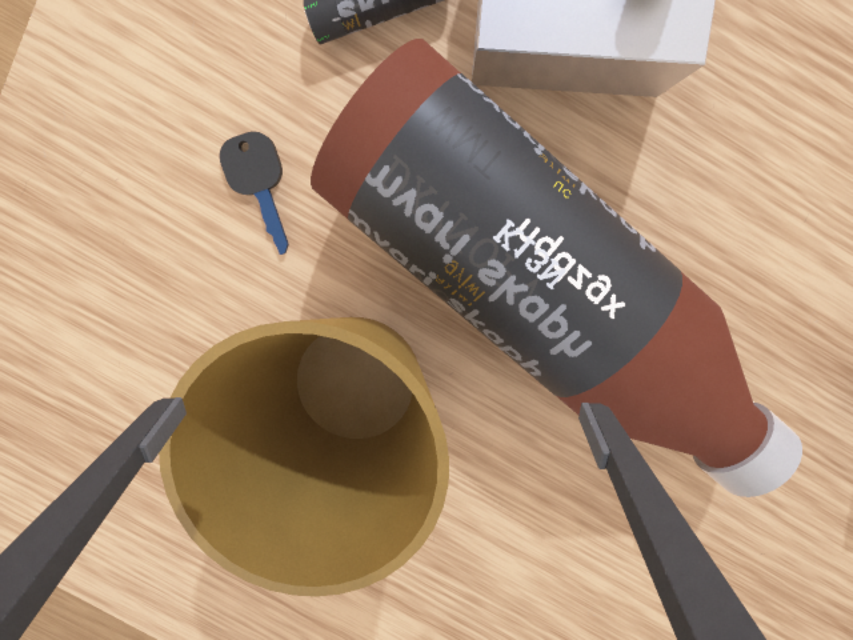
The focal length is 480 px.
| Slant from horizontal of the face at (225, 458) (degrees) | 81 |
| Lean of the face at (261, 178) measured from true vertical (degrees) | 90 |
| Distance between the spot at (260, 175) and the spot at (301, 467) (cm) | 11.0 |
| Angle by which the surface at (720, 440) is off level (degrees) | 28 |
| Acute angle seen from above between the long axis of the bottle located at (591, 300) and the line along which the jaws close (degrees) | 40 |
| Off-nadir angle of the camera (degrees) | 10 |
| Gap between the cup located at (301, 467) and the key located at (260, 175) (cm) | 3.1 |
